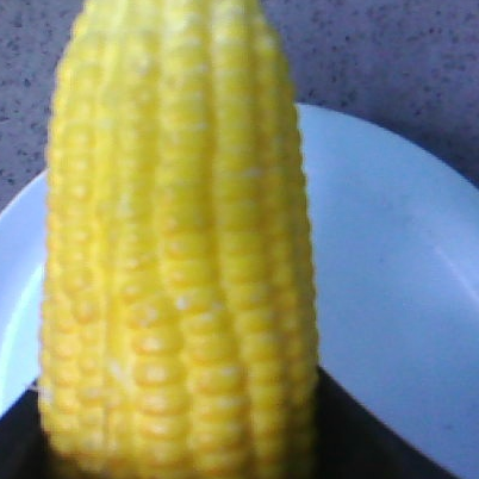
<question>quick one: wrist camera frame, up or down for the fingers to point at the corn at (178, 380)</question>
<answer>Up.</answer>
